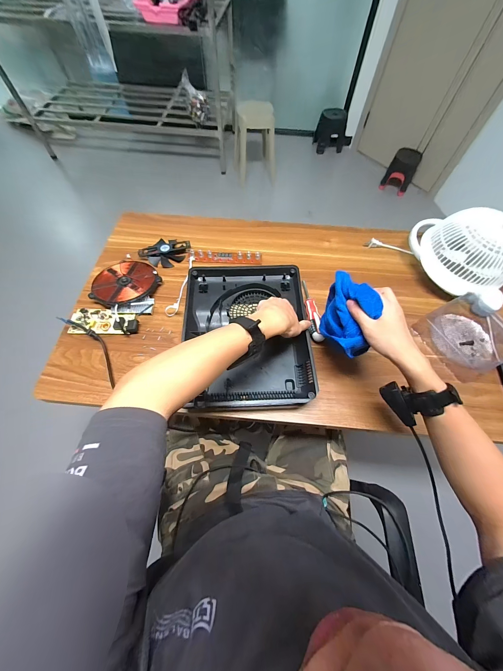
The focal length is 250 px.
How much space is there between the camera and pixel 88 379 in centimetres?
54.7

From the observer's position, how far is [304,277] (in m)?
0.69

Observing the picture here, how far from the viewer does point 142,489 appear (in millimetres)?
213

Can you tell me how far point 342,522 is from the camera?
1.877 feet

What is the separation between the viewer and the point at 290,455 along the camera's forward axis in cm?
66.1

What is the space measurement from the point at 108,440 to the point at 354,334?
0.38 metres

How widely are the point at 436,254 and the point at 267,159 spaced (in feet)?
6.67

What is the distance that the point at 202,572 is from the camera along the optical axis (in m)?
0.24

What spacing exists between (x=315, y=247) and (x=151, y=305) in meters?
0.50

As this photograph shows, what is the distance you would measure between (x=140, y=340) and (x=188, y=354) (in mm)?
336

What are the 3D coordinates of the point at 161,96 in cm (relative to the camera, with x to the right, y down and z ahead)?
(-71.7, -190.0, 200.0)

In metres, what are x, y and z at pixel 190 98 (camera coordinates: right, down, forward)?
(-0.463, -1.796, 1.907)

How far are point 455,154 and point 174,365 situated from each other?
2846mm

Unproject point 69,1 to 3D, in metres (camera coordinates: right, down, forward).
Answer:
(-1.043, -1.915, 1.444)

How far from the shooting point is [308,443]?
0.67m

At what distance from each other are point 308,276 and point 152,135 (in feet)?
7.72

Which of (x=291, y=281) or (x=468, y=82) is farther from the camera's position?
(x=468, y=82)

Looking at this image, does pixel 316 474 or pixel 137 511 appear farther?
pixel 316 474

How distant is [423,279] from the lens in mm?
666

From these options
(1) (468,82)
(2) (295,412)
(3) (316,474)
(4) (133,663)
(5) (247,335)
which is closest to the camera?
(4) (133,663)

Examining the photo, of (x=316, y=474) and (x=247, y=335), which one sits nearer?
(x=247, y=335)

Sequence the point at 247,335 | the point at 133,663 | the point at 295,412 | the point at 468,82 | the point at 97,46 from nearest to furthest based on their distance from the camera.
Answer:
1. the point at 133,663
2. the point at 247,335
3. the point at 295,412
4. the point at 97,46
5. the point at 468,82

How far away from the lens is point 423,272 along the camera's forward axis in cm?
66.1
